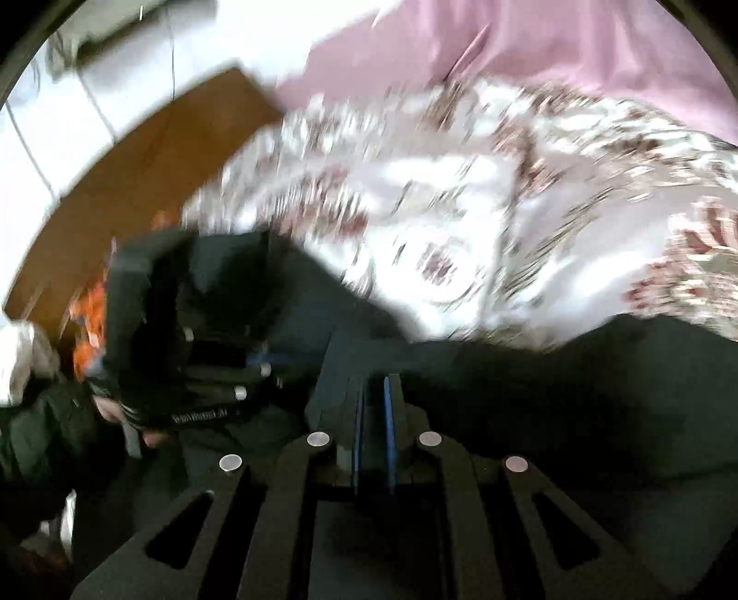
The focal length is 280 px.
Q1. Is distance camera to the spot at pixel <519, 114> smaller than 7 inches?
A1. Nope

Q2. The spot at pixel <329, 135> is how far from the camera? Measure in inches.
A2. I'd say 27 inches.

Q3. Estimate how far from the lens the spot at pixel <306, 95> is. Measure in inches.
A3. It's about 38 inches away.

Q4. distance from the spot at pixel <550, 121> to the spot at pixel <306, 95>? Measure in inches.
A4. My estimate is 42 inches.

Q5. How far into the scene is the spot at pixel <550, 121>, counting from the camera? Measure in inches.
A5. 13 inches or so.

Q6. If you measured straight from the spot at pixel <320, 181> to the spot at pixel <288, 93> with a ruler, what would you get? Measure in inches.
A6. That's roughly 43 inches.

